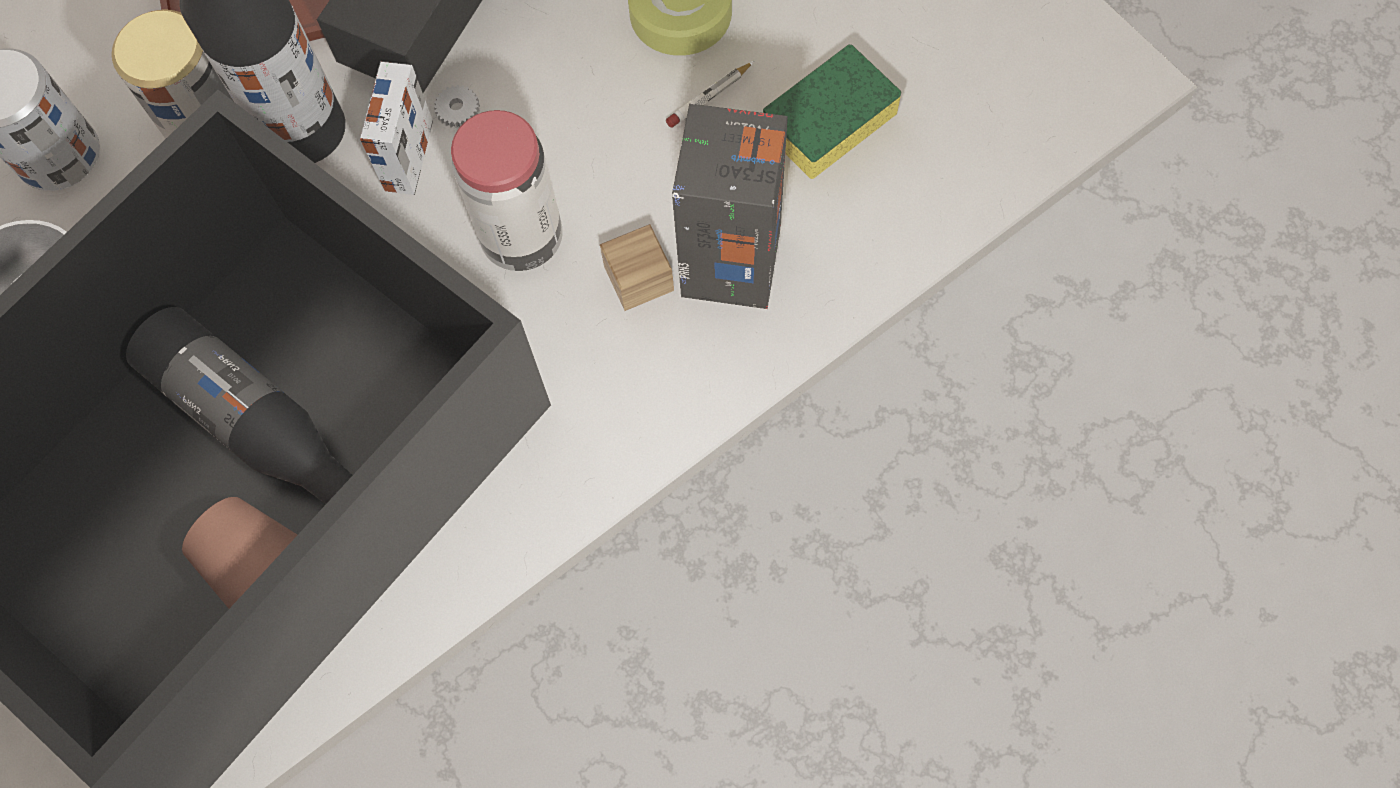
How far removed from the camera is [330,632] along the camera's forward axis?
1.03 metres

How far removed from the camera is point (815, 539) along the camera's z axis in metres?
1.78

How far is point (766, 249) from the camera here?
1.05 metres

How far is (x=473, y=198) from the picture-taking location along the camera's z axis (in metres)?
1.06

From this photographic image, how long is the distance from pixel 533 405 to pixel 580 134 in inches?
10.40

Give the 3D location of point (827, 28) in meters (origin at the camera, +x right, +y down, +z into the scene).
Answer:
(0.113, -0.324, 1.247)

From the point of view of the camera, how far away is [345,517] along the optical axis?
0.93 m

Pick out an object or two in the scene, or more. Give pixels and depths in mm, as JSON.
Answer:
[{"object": "can", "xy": [42, 126], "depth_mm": 1131}, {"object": "jar", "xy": [507, 189], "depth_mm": 1043}]

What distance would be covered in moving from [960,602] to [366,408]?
0.89 m

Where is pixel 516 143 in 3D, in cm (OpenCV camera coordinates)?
(-13.6, -18.6, 104.4)

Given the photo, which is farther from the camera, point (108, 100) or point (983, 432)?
point (983, 432)

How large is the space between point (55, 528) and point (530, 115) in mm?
513

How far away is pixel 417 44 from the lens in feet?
3.88

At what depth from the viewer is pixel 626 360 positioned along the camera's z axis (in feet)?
3.74

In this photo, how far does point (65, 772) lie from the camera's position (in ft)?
3.40

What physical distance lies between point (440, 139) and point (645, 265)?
0.24 m

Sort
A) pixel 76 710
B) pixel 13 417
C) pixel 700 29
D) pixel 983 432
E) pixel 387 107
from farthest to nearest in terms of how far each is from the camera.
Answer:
pixel 983 432, pixel 700 29, pixel 387 107, pixel 13 417, pixel 76 710

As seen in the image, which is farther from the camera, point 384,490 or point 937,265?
point 937,265
